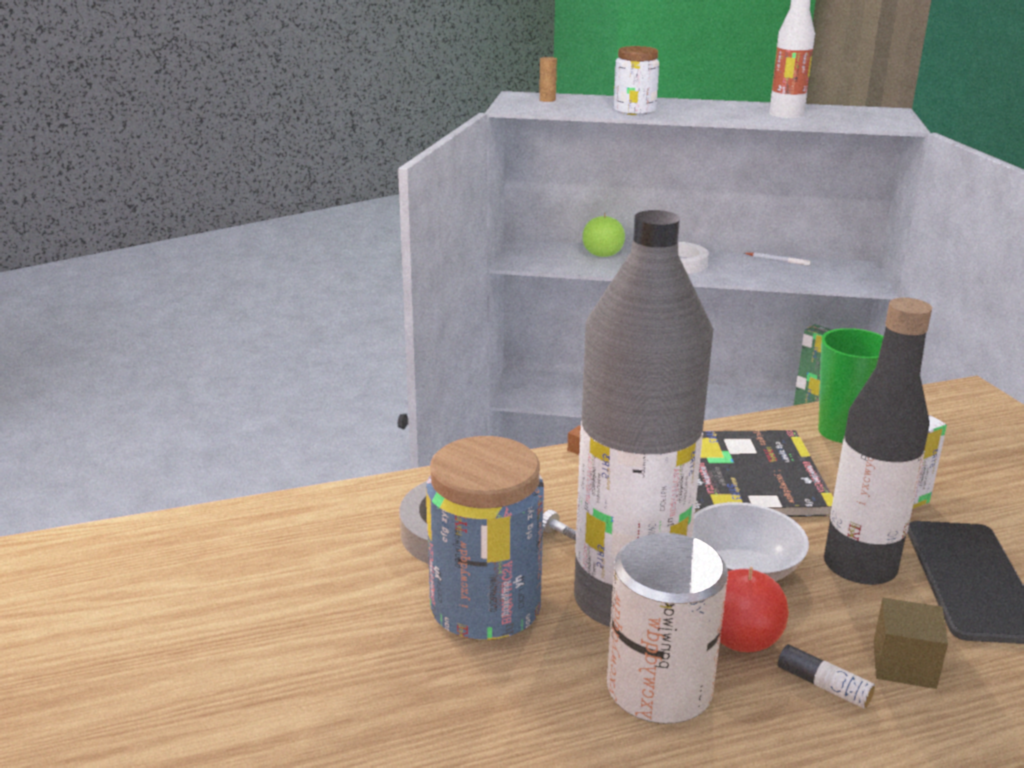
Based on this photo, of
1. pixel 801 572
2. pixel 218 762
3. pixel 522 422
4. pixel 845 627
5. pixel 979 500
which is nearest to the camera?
pixel 218 762

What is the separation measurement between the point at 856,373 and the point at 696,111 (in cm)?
101.2

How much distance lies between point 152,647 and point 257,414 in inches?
78.40

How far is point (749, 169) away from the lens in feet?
6.68

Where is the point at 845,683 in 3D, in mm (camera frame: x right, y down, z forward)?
(230, 207, 737)

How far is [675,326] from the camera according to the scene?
2.311 feet

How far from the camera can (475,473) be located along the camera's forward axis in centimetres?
75.5

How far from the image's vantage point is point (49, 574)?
863 millimetres

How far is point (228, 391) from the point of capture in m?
2.85

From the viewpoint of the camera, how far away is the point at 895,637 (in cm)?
74.5

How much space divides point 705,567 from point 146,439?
7.140 ft

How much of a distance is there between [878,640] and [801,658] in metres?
0.06

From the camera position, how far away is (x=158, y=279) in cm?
355.5

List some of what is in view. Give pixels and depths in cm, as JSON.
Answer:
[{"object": "block", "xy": [910, 643], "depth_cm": 74.4}, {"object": "bottle", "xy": [882, 454], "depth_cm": 80.7}]

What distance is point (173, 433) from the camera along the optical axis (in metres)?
2.65

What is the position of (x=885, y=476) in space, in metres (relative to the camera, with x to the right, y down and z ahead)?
(0.284, 0.070, 0.814)

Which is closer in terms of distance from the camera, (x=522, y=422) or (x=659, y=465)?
(x=659, y=465)

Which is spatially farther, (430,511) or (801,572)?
(801,572)
